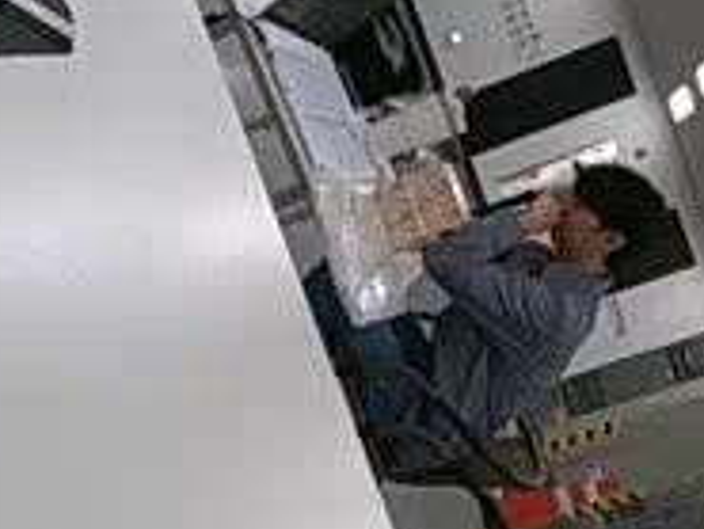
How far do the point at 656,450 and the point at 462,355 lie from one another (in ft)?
19.711

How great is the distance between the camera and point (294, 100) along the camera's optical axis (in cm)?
118.6

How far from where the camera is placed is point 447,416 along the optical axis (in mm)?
1789

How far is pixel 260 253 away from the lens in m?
0.591

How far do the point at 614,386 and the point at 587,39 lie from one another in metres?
4.095

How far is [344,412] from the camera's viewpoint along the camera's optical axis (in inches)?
24.48

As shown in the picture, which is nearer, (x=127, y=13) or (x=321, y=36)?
(x=127, y=13)

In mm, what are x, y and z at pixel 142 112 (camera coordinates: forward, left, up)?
(505, 119, 88)

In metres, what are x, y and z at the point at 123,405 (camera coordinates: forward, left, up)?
(0.376, 0.099, -0.063)

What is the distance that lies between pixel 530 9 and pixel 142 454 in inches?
396.36

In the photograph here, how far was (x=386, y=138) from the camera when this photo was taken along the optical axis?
1.625 metres

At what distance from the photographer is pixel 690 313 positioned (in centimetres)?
926.8

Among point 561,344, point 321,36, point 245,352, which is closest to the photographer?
point 245,352

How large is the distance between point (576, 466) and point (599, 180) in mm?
6074

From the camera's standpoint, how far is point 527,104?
977.2 centimetres

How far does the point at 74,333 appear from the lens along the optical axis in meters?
0.362

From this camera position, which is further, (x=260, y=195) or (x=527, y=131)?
(x=527, y=131)

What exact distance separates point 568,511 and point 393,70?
3.597m

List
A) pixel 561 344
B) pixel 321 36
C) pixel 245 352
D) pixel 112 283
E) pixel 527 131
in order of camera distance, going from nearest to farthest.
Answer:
pixel 112 283 < pixel 245 352 < pixel 321 36 < pixel 561 344 < pixel 527 131

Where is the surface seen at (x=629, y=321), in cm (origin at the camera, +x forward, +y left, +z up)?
(947.2, -329.9, -67.5)

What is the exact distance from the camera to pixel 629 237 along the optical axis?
5.920 feet

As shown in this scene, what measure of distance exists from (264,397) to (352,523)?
120 millimetres

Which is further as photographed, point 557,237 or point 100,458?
point 557,237
